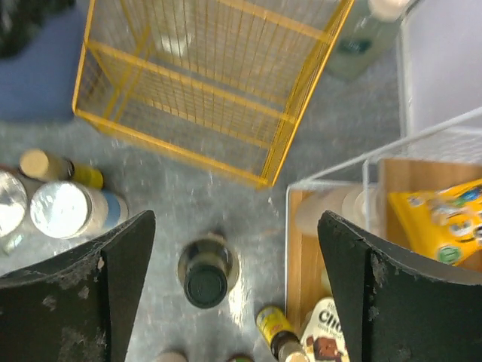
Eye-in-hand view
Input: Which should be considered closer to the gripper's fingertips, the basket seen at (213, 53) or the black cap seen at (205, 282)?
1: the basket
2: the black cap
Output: 2
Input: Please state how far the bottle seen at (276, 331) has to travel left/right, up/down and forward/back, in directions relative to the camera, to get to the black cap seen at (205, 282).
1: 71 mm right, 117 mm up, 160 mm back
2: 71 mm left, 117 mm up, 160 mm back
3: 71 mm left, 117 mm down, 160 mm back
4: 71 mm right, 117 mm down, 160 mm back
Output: 2
